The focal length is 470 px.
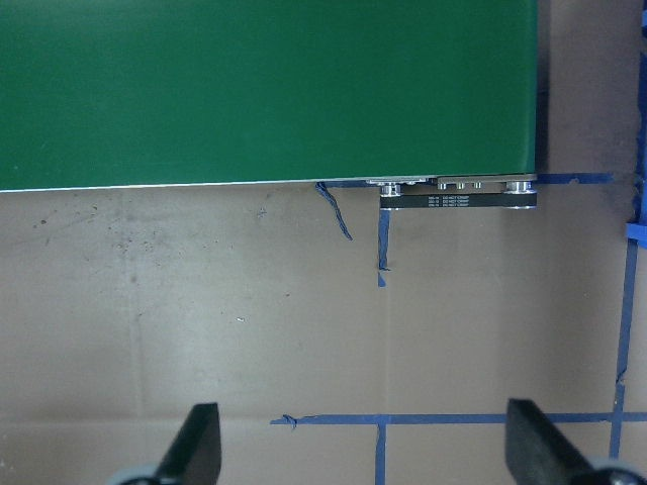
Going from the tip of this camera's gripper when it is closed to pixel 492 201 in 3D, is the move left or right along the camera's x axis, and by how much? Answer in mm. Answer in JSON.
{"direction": "right", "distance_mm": 122}

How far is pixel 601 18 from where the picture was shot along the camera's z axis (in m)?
0.421

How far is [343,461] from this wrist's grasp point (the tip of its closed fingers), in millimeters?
363

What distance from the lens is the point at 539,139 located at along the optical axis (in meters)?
0.436

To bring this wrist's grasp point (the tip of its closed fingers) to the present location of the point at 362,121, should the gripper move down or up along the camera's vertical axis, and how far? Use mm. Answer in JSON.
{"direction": "up", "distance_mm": 152}

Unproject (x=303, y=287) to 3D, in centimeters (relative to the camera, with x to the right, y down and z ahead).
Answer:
(-2.1, 4.4, 45.9)

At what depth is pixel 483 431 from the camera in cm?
47.6

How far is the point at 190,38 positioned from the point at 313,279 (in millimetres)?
234

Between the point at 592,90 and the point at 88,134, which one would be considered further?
the point at 592,90

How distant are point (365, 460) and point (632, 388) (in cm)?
27.7

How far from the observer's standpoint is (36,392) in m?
0.478

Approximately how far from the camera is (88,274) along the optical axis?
46.0 centimetres

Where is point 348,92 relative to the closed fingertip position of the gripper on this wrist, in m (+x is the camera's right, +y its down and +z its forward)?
(0.006, -0.174, 0.205)

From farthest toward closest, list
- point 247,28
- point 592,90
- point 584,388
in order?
point 584,388 > point 592,90 > point 247,28

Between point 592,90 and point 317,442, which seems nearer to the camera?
point 592,90

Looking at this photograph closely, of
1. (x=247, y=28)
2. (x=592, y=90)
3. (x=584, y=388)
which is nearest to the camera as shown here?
(x=247, y=28)

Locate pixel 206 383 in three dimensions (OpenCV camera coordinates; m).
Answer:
(-0.120, 0.142, 0.474)

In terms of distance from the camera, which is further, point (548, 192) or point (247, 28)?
point (548, 192)

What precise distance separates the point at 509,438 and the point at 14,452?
53.8 cm

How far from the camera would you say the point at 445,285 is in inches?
17.95

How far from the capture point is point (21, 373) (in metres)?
0.475

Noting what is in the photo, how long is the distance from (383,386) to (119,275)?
0.283 metres

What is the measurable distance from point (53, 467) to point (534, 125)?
568mm

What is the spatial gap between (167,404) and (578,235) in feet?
1.436

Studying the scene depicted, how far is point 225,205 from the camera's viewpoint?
1.473ft

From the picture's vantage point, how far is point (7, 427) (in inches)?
19.04

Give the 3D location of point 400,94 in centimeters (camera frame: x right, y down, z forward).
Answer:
(5.8, -11.5, 36.5)
